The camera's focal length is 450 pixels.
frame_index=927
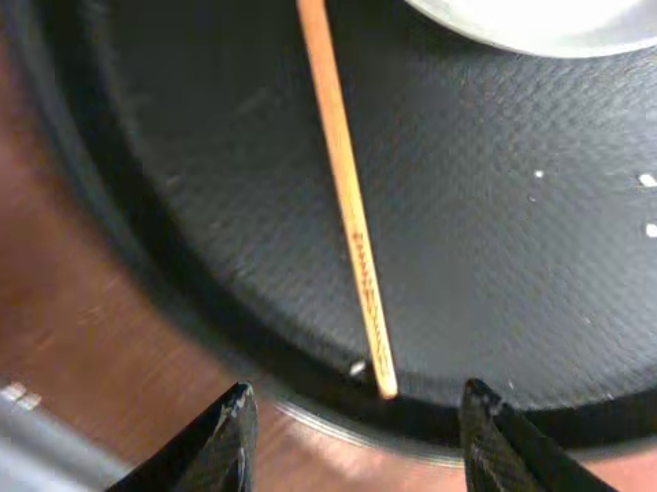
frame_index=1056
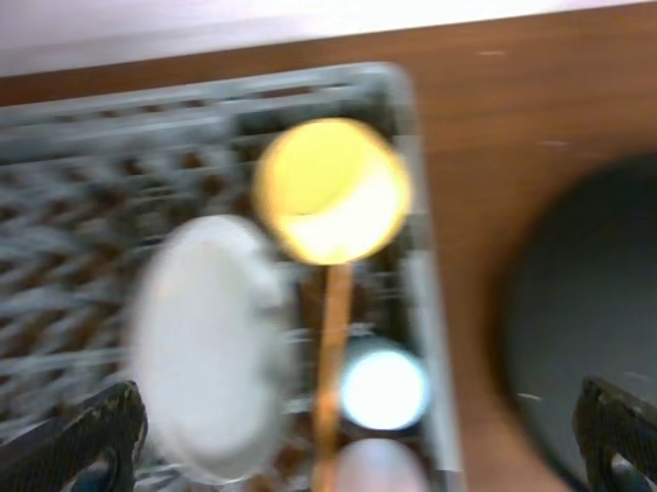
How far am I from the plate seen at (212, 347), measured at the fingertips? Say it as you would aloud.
Eleven inches
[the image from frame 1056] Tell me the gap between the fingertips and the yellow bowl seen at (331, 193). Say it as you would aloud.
Nine inches
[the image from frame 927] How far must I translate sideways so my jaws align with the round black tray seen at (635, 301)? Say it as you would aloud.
Five inches to the right
